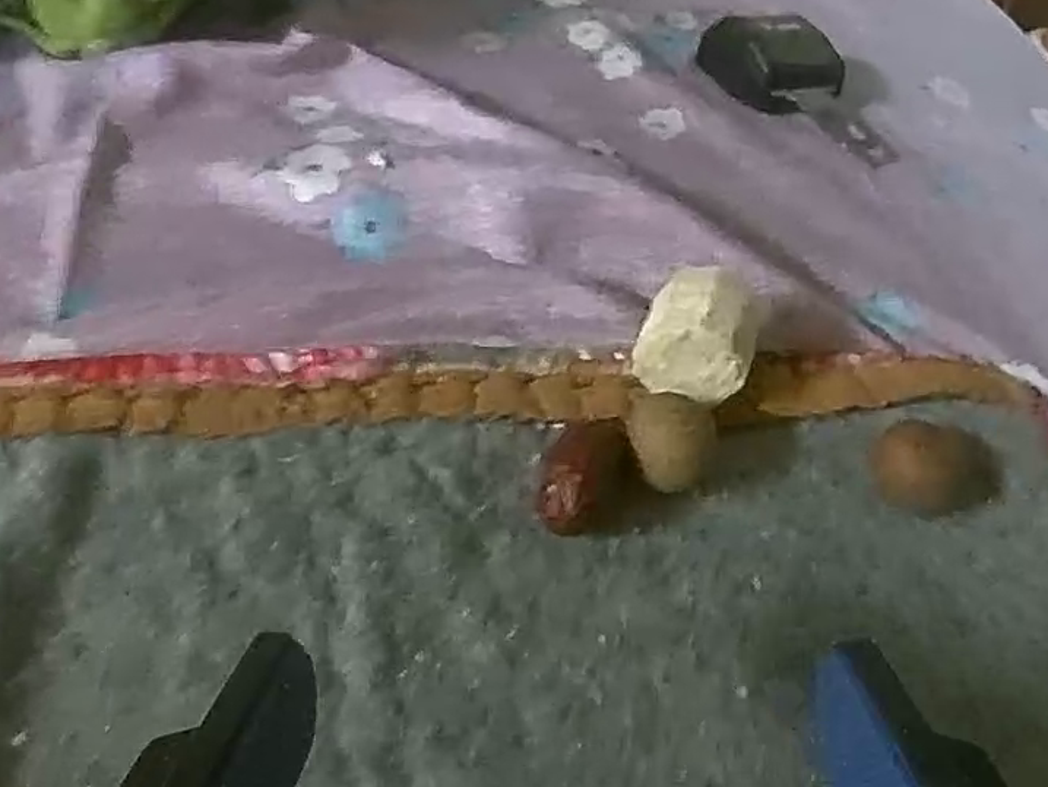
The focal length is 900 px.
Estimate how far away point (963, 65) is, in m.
0.408
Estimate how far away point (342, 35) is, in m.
0.336
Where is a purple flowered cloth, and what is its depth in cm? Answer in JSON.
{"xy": [281, 136], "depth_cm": 28.2}
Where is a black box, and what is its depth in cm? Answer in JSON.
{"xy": [773, 60], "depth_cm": 33.0}
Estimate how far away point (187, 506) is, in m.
0.190
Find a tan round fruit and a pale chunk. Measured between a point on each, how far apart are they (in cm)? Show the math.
Tan round fruit: at (670, 442), depth ≈ 20.1 cm
Pale chunk: at (697, 338), depth ≈ 21.0 cm
Offset across the image ≈ 2.6 cm
Depth offset = 21.0 − 20.1 = 0.9 cm
Distance = √(offset across the image² + depth offset²) = √(2.6² + 0.9²) = 2.8 cm
